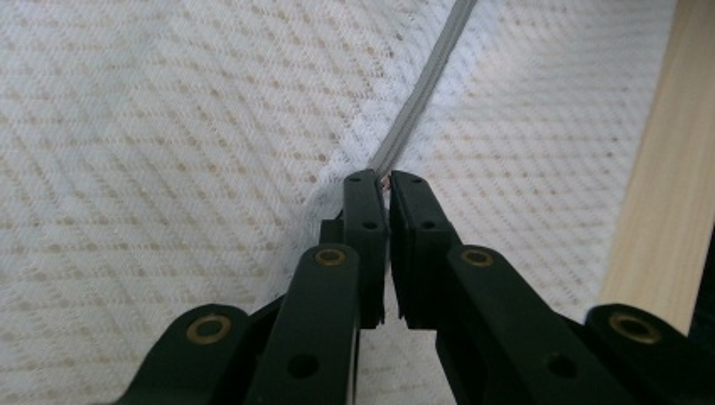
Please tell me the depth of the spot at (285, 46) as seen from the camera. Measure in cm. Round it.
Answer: The camera is separated from the spot at (285, 46) by 11 cm.
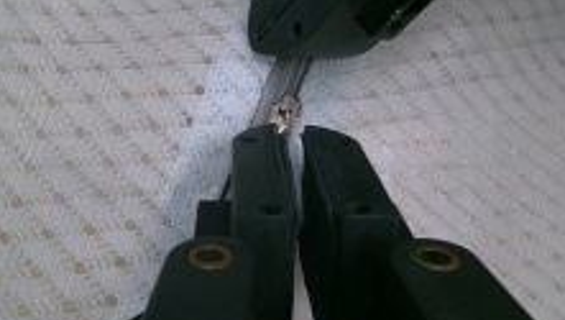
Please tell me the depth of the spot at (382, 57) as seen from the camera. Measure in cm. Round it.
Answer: The camera is separated from the spot at (382, 57) by 13 cm.
